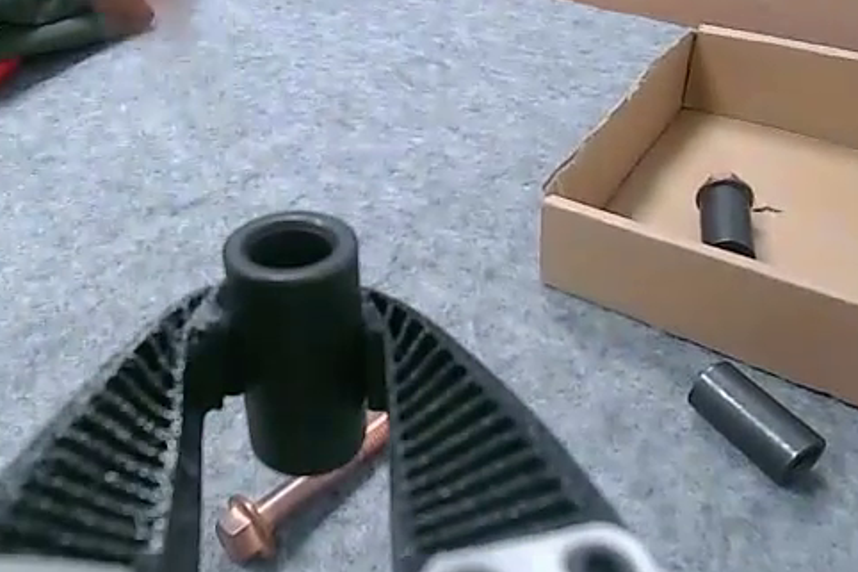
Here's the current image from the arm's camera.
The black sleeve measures 0.7 in across.
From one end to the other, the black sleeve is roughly 1.7 in.
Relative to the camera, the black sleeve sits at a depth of 4.7 in.
